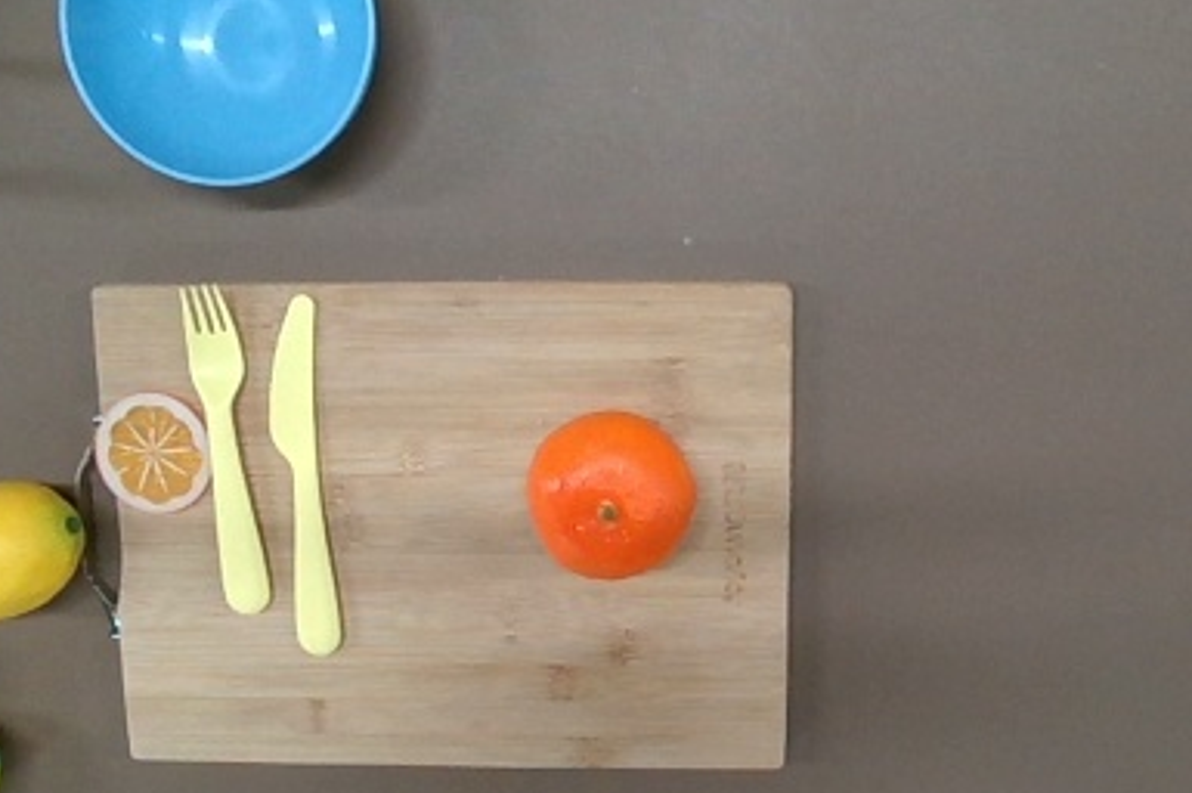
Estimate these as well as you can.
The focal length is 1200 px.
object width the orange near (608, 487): 71 millimetres
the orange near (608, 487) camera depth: 519 millimetres
